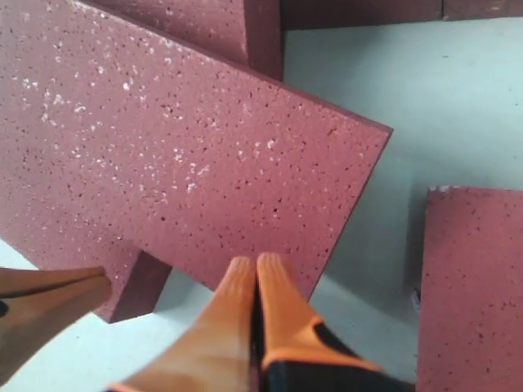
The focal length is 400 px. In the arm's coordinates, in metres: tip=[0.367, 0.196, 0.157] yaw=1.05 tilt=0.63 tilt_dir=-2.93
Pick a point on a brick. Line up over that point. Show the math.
Brick: at (207, 163)
Where the gripper would land: (331, 260)
Gap right in the image ≈ -0.062 m
Gap up in the image ≈ 0.048 m
Image right, in the arm's axes = (cos(yaw), sin(yaw)) = (cos(1.05), sin(1.05)) = (0.498, 0.867)
Image up, in the arm's axes = (-sin(yaw), cos(yaw)) = (-0.867, 0.498)
Move = gap right × image right + gap up × image up = -0.062 × (0.498, 0.867) + 0.048 × (-0.867, 0.498) = (-0.072, -0.030) m
New position = tip + move = (0.367, 0.196) + (-0.072, -0.030) = (0.295, 0.166) m
Distance to move = √((-0.072)² + (-0.030)²) = 0.078 m
Lined up to begin with (within 0.02 m)? 0.078 ≥ 0.02, so no
